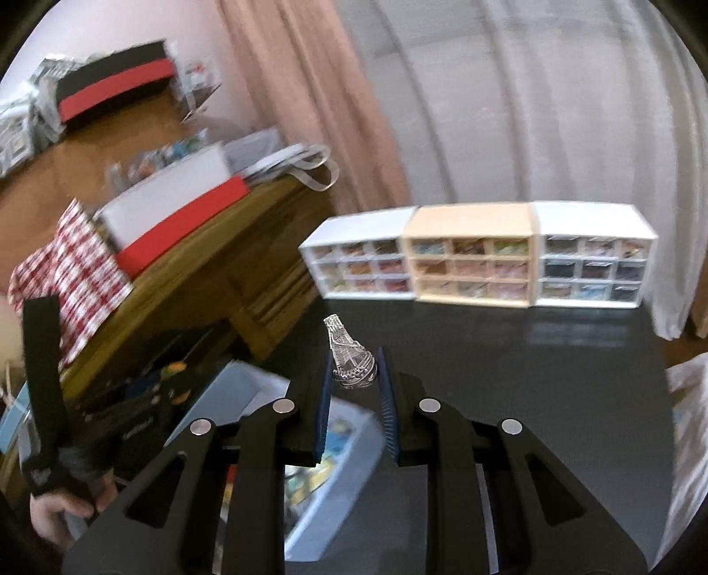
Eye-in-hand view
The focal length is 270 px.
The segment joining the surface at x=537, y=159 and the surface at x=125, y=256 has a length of 95.3 cm.
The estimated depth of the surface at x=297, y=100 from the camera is 63.5 cm.
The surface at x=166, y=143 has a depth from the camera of 46.1 cm.
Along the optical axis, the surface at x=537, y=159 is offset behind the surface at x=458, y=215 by 23.2 cm.
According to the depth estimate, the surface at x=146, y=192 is 29.9 cm from the camera.
